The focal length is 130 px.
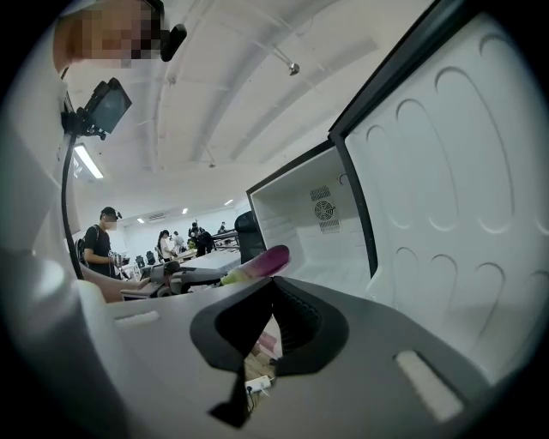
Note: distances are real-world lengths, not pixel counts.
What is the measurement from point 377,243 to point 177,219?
19.423 feet

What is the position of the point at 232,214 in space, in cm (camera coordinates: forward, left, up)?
(507.4, 172.5, 8.9)

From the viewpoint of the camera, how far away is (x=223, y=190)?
178.60 inches

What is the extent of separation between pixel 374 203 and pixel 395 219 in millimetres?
42

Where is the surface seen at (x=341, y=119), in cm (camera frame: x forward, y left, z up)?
(17.9, -11.6, 16.9)

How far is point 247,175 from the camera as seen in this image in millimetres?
5021

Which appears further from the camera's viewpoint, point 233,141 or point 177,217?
point 177,217

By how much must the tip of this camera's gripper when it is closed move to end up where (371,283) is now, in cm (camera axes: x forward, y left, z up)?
(7.6, -17.7, -6.4)

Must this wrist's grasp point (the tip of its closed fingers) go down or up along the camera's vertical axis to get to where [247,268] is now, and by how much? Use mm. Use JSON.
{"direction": "down", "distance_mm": 42}

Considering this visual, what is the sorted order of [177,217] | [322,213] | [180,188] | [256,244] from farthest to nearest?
[177,217], [180,188], [256,244], [322,213]

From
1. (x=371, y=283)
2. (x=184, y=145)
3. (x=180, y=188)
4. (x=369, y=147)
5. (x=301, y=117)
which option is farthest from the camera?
(x=180, y=188)

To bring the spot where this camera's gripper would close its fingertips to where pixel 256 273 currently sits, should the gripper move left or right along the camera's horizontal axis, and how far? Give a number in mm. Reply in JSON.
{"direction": "left", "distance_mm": 27}

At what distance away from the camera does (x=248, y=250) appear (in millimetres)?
1270

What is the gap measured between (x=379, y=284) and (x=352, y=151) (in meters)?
0.233

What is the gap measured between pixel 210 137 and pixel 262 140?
169.3cm

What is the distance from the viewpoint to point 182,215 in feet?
14.986

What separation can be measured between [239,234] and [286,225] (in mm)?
830

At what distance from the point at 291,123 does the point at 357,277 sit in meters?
4.344

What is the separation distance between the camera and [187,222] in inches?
182.46

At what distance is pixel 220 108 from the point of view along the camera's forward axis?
2.326 meters

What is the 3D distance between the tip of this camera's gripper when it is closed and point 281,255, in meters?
0.174

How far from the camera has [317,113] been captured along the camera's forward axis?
314.4 cm

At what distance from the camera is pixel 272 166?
5.555 metres

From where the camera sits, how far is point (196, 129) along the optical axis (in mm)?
2560

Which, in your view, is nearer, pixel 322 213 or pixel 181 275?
pixel 181 275

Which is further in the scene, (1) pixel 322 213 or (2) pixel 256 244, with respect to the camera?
(2) pixel 256 244

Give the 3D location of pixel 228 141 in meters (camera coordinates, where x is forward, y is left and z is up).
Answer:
(3.458, 1.391, 2.286)
